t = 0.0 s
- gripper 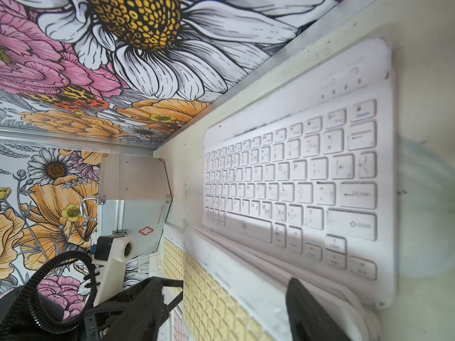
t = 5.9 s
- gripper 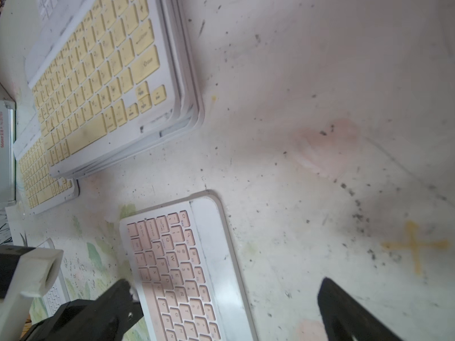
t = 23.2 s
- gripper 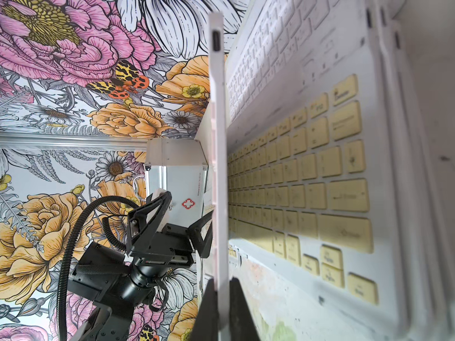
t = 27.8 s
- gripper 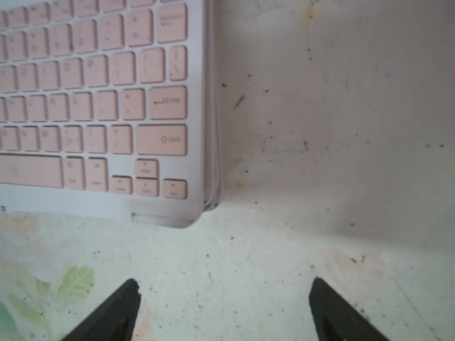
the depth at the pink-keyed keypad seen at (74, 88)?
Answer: Approximately 4.5 inches.
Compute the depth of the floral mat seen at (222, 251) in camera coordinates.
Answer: Approximately 5.4 inches.
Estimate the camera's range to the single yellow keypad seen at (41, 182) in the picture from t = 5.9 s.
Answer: Approximately 13.5 inches.
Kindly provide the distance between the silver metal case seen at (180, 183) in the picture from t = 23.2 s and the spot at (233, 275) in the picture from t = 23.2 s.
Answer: Approximately 10.4 inches.
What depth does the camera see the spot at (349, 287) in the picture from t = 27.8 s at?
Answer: Approximately 4.8 inches.
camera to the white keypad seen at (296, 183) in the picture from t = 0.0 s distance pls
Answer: Approximately 6.6 inches.
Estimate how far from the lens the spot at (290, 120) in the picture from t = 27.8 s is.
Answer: Approximately 4.8 inches.
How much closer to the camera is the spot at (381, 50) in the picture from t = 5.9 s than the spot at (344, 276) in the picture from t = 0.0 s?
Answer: 1.1 inches.
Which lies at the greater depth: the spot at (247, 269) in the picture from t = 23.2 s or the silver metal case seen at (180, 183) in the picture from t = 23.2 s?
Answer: The silver metal case seen at (180, 183) in the picture from t = 23.2 s.
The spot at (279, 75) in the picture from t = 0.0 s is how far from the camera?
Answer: Approximately 7.8 inches.
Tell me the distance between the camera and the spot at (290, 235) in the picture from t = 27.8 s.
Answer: Approximately 5.0 inches.
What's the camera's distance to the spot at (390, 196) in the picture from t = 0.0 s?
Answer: Approximately 4.4 inches.
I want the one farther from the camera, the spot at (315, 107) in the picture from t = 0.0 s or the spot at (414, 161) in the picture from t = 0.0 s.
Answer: The spot at (315, 107) in the picture from t = 0.0 s.
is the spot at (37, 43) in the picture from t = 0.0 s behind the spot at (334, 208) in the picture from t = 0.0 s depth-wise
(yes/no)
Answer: Yes.
